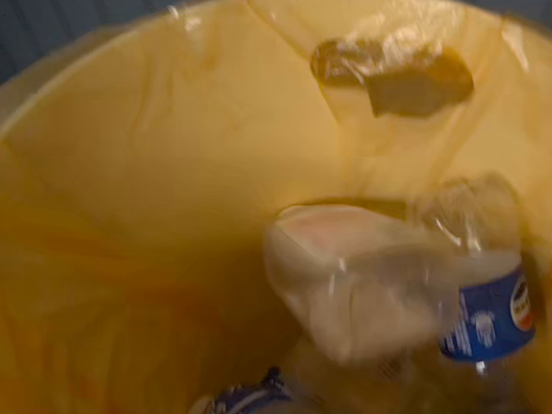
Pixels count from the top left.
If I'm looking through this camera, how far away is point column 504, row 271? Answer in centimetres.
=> 26.2
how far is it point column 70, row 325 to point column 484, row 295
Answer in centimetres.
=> 19.2
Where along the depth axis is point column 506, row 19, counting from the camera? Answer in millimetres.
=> 233
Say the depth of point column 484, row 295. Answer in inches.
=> 10.2
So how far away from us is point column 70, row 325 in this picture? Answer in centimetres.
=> 24.4
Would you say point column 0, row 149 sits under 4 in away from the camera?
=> No
